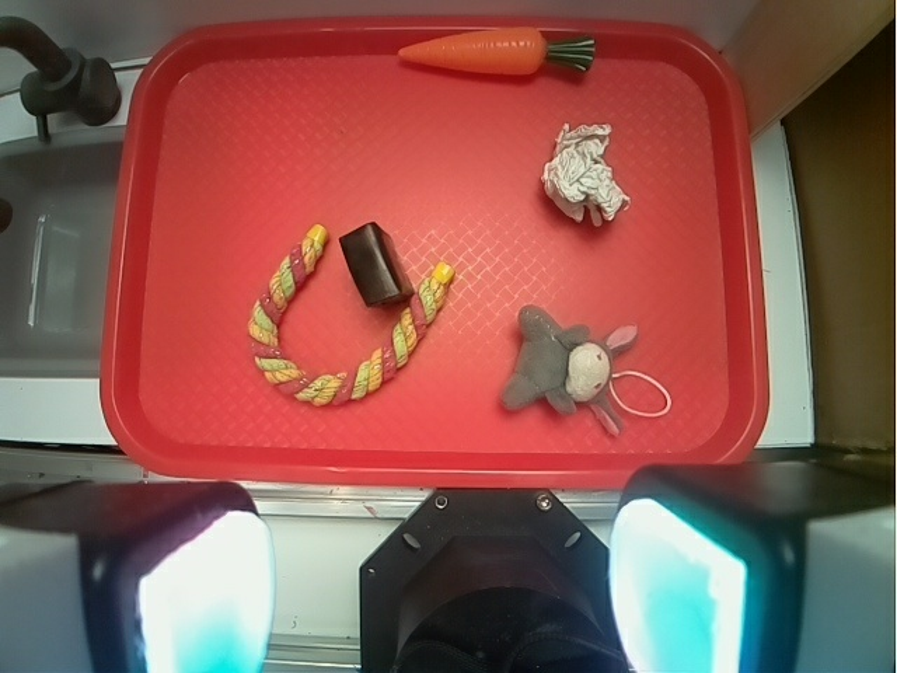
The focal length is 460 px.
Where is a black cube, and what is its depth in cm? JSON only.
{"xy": [373, 261], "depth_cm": 24.6}
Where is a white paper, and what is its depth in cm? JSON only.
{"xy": [582, 174], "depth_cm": 26.1}
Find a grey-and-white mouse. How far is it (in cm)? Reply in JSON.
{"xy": [568, 369], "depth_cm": 25.2}
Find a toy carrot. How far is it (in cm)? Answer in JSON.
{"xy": [492, 52], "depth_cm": 28.8}
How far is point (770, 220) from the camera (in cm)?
29.7
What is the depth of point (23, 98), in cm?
27.8
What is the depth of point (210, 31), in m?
0.295
